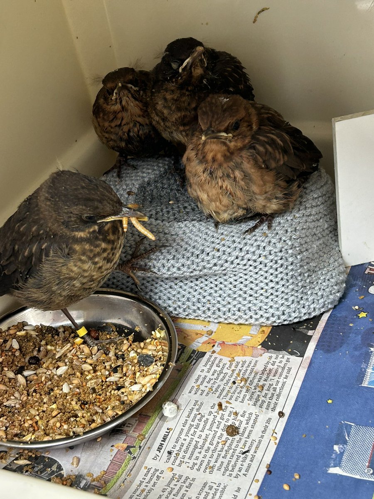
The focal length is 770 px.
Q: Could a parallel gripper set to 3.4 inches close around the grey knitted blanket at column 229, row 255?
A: no
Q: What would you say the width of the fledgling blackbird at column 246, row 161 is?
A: 4.1 inches
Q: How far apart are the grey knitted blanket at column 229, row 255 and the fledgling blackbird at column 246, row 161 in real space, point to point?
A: 3.3 inches
